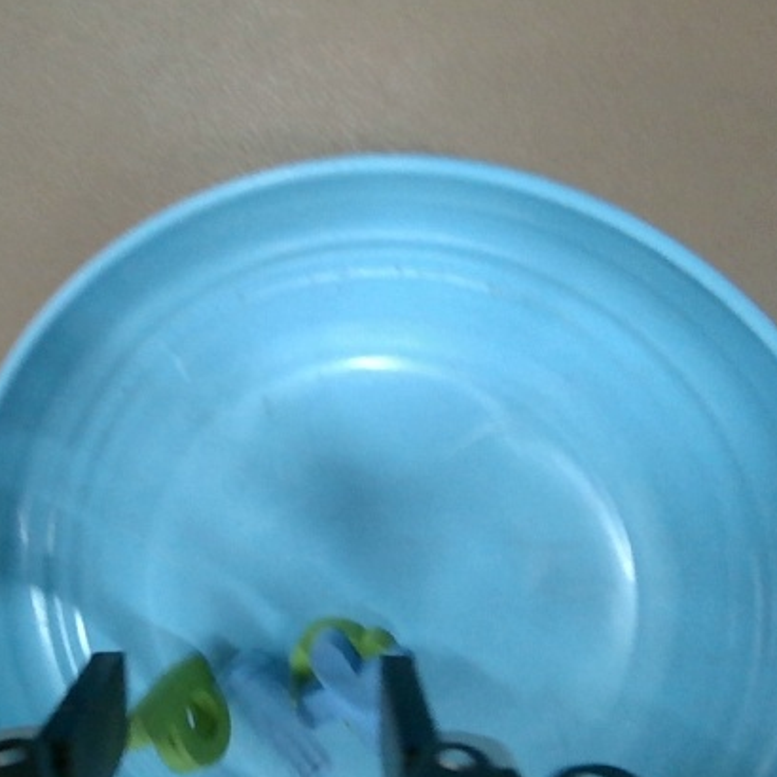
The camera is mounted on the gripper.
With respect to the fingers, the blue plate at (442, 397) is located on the right.
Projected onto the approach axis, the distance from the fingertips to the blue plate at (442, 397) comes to 0.006 m.
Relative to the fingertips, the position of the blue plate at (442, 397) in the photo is higher.
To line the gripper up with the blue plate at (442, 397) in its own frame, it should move 0.043 m right and 0.072 m up.
